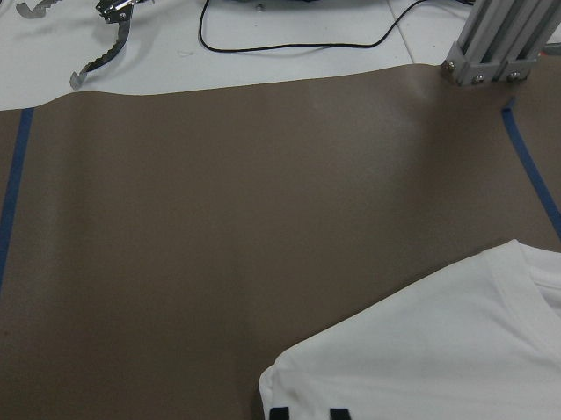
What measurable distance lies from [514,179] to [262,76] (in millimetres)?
320

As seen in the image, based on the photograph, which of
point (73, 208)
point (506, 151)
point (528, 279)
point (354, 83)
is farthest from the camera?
point (354, 83)

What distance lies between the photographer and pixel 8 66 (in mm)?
514

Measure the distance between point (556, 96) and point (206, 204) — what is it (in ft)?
1.046

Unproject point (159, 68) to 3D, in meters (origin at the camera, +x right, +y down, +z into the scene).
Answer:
(-0.153, -0.179, 0.519)

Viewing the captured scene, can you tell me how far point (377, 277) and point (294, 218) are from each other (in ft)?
0.234

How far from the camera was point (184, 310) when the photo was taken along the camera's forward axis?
0.264 metres

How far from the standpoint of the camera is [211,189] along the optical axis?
0.308 m

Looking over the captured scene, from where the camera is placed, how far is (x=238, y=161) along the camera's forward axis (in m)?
0.321

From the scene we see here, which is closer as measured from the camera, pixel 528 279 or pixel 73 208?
pixel 528 279

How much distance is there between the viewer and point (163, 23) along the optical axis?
560 mm

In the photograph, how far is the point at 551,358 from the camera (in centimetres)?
25.1

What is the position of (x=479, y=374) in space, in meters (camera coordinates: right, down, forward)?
(0.120, 0.099, 0.245)

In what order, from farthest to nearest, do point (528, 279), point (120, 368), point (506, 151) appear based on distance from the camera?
point (506, 151) → point (528, 279) → point (120, 368)

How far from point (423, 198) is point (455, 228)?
31 millimetres

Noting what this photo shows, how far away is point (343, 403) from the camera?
23.5cm

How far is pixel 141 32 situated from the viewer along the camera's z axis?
0.551 m

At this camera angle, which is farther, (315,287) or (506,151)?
(506,151)

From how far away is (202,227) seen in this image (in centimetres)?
29.3

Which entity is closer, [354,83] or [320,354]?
[320,354]

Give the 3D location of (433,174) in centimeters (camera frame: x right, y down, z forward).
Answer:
(11.8, -2.8, 31.7)

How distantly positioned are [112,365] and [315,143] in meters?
0.214

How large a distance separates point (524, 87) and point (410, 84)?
10.3 centimetres
